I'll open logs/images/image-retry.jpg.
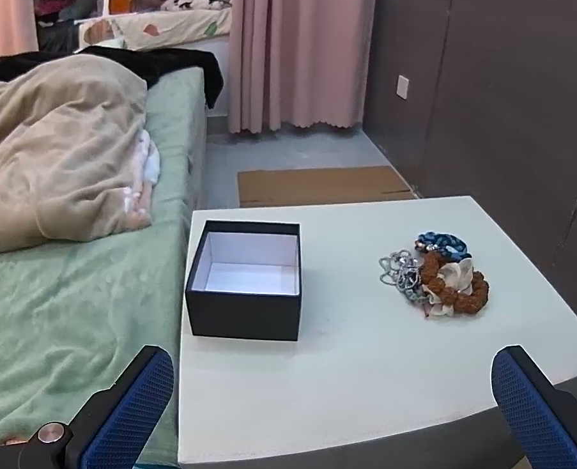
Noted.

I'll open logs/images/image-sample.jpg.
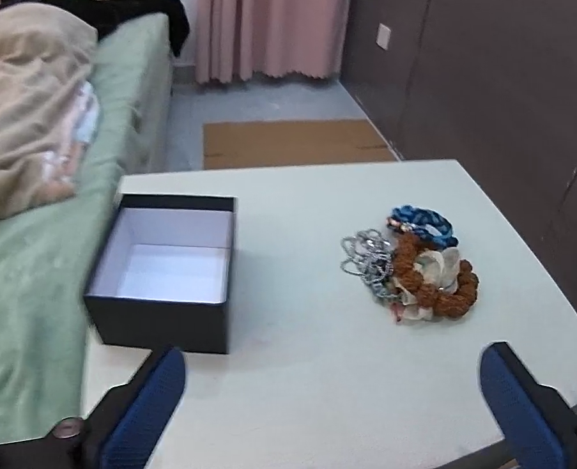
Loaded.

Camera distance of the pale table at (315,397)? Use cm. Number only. 26.6
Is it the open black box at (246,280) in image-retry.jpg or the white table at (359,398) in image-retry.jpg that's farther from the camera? open black box
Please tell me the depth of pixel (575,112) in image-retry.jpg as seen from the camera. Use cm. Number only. 68.7
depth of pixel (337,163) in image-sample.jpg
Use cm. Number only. 135.2
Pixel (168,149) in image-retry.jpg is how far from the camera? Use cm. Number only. 78.5
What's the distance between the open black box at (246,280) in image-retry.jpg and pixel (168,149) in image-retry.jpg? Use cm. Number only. 45.6
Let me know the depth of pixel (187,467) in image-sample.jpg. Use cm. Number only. 22.0
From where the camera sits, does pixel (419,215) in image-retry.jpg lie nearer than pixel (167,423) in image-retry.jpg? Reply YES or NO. NO
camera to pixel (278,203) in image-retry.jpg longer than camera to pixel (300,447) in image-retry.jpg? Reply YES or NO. YES
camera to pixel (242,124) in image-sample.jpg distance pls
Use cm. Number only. 153.1
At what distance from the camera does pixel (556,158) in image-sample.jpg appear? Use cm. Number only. 68.6
